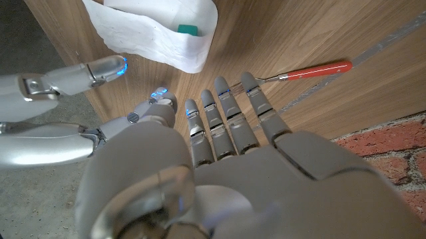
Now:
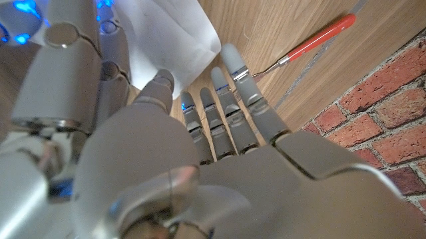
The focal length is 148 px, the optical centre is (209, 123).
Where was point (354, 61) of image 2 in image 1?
[354, 108]
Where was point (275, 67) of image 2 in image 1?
[275, 79]
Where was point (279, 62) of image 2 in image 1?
[279, 77]
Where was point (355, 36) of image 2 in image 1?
[356, 84]
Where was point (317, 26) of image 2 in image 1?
[319, 60]
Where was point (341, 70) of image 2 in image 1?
[339, 111]
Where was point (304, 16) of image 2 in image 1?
[308, 47]
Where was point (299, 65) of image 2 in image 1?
[299, 88]
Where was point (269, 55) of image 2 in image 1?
[272, 66]
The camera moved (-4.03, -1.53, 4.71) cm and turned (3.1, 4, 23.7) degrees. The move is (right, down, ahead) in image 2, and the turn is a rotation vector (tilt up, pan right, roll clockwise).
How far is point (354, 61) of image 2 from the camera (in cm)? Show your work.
Same point in image 1: (354, 108)
Lens distortion: small, but non-square pixels can throw off triangulation
Depth ~ 31.9 cm
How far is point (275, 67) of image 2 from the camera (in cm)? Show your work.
Same point in image 1: (275, 79)
Lens distortion: small, but non-square pixels can throw off triangulation
Depth ~ 23.8 cm
